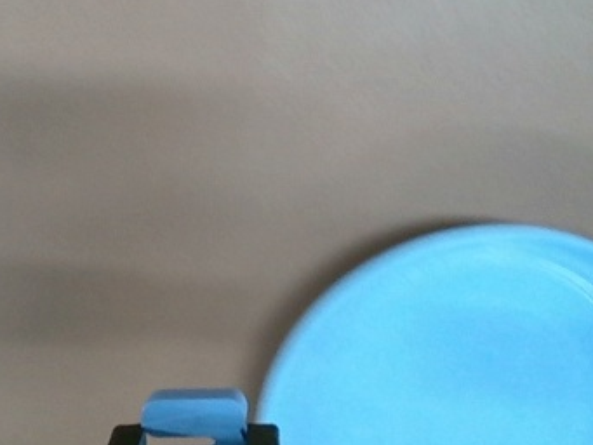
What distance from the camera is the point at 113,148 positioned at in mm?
278

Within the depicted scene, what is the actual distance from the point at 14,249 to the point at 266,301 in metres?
0.113

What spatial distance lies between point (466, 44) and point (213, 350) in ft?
0.559

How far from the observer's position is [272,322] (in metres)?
0.302

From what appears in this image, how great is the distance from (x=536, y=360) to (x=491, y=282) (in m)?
0.045

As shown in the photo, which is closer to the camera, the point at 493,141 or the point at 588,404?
the point at 493,141

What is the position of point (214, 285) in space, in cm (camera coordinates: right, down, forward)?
(-3.6, 2.8, 29.6)

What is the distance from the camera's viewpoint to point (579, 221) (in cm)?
30.2

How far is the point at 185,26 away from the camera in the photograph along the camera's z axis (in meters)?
0.268

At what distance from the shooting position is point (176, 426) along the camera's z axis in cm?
15.3

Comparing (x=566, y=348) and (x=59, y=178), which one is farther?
(x=566, y=348)

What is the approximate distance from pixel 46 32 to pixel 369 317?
0.181 m

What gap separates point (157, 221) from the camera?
28.7 centimetres

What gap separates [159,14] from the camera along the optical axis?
0.872 ft

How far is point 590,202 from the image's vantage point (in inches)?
11.81

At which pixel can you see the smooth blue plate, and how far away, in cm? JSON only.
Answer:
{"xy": [581, 372], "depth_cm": 31.5}

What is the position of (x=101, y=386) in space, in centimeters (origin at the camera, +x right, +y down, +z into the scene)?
(-9.0, 7.6, 30.5)

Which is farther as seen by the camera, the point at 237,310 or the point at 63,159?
the point at 237,310
